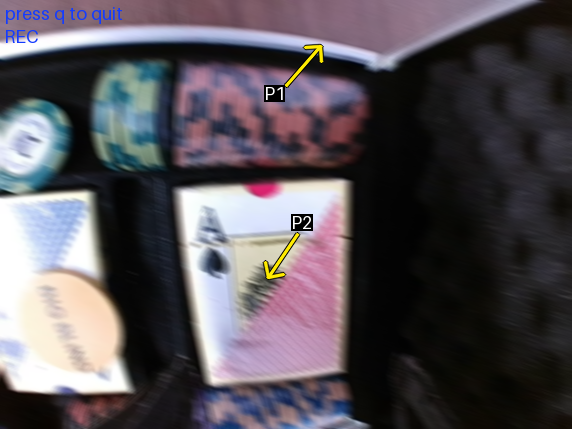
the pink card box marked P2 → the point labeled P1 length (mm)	98
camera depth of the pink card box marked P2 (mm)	123
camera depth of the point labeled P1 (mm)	111
